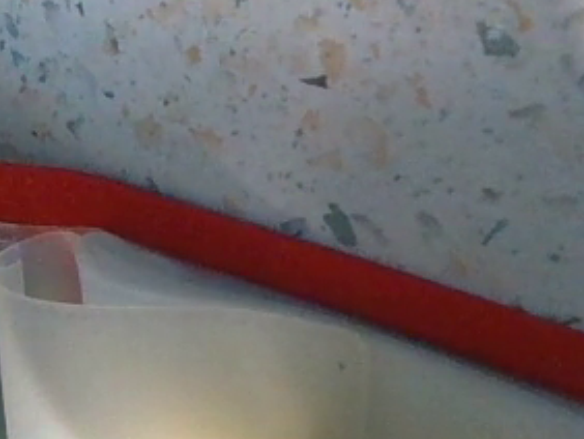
nearest to cam (pixel x=520, y=392|pixel x=9, y=272): pixel x=520, y=392
camera-to-pixel x=185, y=232 distance: 0.10 m
d(pixel x=241, y=166, pixel x=570, y=228): 0.04 m
range to pixel x=286, y=413: 0.09 m
depth to pixel x=241, y=166: 0.10 m
estimated depth of pixel x=570, y=228: 0.08 m
